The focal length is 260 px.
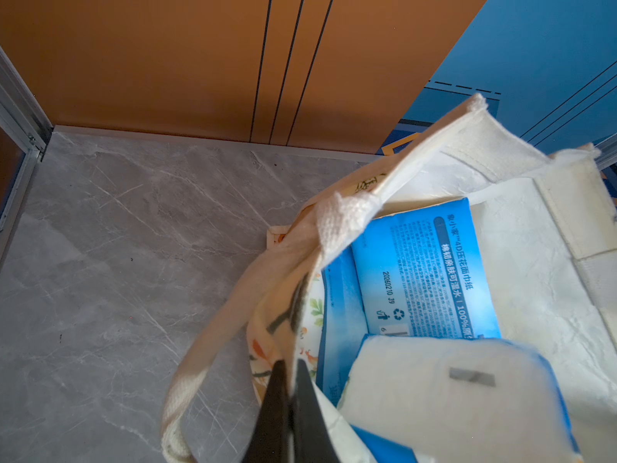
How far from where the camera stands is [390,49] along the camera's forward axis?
1.233ft

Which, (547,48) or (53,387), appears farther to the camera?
(547,48)

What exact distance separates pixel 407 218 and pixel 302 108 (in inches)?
12.09

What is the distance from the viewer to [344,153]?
20.69 inches

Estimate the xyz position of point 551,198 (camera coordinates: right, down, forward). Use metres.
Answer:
(0.198, -0.025, 0.224)

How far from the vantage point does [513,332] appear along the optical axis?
0.224 m

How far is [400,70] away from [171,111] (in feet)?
1.209

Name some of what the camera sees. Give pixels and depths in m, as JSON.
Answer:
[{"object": "rim fabric", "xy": [289, 305], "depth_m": 0.096}]

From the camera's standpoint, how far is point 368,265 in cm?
21.4

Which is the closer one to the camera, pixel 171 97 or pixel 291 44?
pixel 291 44

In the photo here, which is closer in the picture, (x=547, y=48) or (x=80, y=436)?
(x=80, y=436)

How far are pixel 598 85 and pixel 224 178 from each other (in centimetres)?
72.5

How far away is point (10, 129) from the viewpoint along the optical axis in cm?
34.3

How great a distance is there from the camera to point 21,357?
259 millimetres

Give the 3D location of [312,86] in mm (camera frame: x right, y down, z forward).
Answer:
(6, -214, 405)

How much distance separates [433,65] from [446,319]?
1.253ft

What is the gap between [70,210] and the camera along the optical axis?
33.1 cm

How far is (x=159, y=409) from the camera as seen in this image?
278 millimetres
